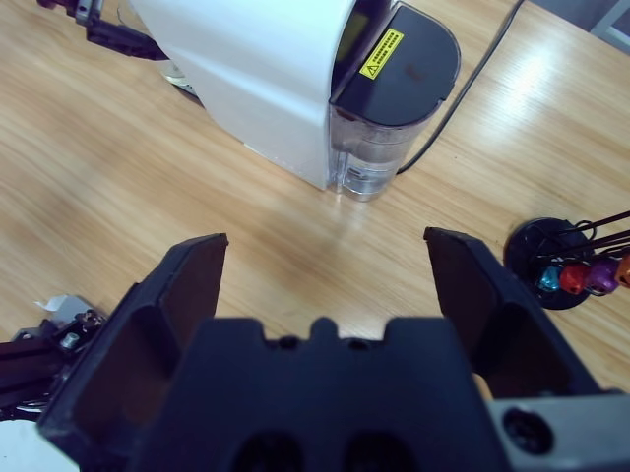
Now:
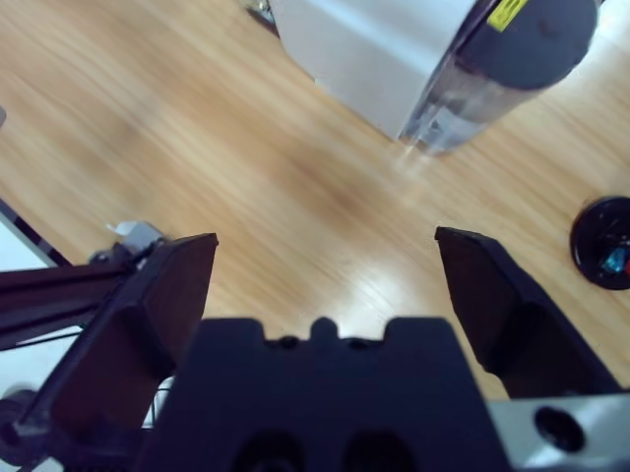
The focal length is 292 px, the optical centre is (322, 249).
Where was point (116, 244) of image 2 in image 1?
[44, 321]
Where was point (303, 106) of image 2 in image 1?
[235, 167]
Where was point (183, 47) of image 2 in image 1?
[119, 126]
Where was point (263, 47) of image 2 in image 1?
[195, 120]
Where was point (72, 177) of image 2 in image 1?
[4, 255]
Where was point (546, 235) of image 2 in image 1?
hidden
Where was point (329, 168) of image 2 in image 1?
[264, 221]
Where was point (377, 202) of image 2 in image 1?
[314, 248]
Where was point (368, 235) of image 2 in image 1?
[309, 282]
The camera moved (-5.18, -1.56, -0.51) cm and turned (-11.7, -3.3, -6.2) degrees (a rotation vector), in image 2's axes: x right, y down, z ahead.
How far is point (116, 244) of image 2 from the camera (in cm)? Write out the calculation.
Same point in image 1: (44, 321)
Lens distortion: too large to triangulate
Depth ~ 36.0 cm
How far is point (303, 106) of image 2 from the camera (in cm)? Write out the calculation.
Same point in image 1: (235, 167)
Lens distortion: small
With the camera's turn undone = (235, 167) rotated by (11.7, 3.3, 6.2) degrees = (260, 91)
Shift in x = 260 - 303 = -43 px
Pixels from centre = 260 - 322 = -62 px
Depth = (focal length * move right - pixels from centre * move ahead) / shift = (292 * (-5.18) - (-62) * (-0.51)) / (-43) = (-1512.56 - 31.62) / (-43) = -1544.18 / (-43) = 35.9 cm
